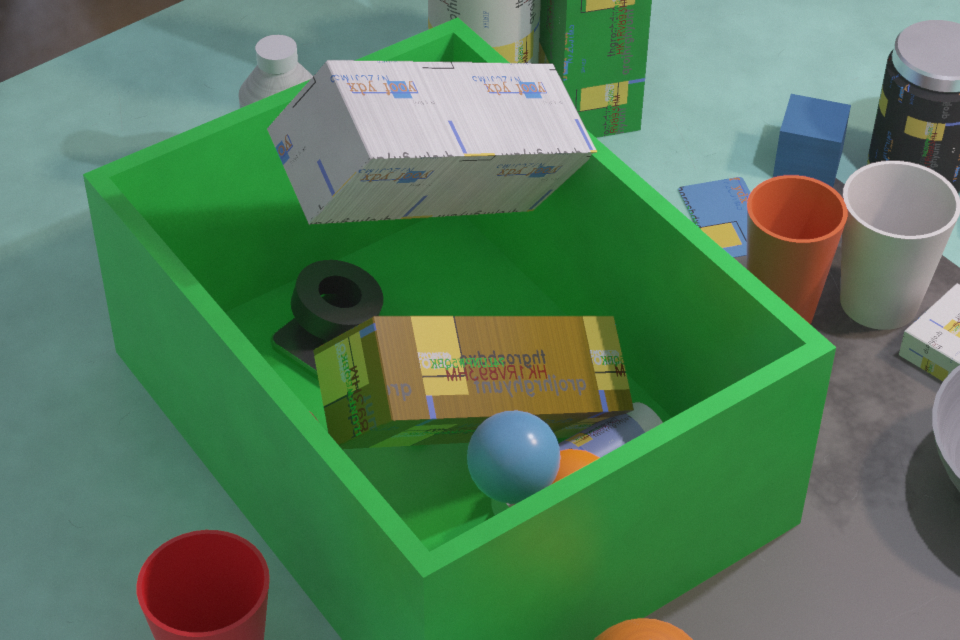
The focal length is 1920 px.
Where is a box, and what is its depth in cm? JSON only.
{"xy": [428, 139], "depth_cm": 118.1}
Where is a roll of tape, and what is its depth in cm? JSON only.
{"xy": [336, 283], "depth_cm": 138.9}
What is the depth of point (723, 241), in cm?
146.7
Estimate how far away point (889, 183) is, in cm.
138.7
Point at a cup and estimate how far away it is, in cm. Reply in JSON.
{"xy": [794, 219], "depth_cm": 138.5}
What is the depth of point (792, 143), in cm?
149.1
